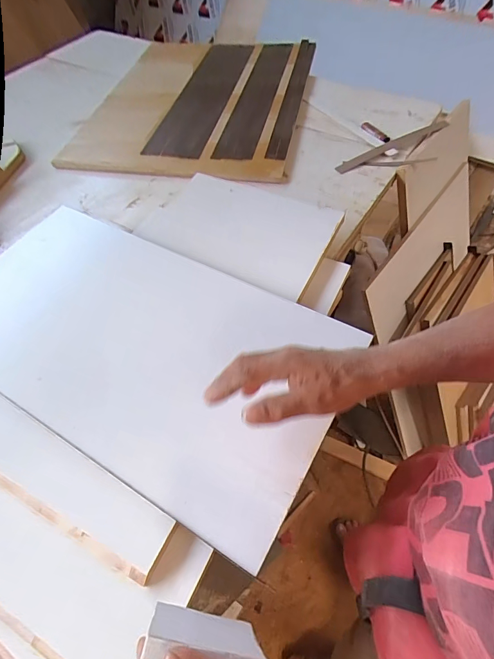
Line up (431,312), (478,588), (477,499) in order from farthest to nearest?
(431,312)
(477,499)
(478,588)

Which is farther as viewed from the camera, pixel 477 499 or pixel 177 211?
pixel 177 211

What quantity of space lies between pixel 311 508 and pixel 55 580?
885 mm

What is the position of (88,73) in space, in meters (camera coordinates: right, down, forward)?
(-0.488, -0.789, 1.123)

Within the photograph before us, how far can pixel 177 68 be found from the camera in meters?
1.047

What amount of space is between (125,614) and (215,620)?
0.116 meters

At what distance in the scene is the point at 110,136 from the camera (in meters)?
0.833

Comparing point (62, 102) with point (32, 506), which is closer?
point (32, 506)

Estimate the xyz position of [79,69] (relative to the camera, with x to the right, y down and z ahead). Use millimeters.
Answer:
(-514, -799, 1120)

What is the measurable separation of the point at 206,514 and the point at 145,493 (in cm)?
6.6

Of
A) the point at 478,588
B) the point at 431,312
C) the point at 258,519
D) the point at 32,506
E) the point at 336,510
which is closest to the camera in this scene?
the point at 478,588

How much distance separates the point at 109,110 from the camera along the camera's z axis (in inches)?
36.08

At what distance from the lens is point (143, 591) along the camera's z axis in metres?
0.362

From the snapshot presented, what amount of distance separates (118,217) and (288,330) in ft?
1.443

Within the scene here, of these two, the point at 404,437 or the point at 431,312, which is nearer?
the point at 431,312

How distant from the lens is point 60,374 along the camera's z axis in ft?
1.472

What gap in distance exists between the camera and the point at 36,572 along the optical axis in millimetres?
385

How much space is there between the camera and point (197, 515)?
1.181 feet

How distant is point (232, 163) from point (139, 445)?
0.598m

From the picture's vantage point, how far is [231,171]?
764mm

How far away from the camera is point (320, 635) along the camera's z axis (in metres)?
0.967

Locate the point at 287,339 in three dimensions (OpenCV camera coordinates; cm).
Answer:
(5.4, 1.3, 49.3)

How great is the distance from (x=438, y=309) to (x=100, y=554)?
81.3 centimetres
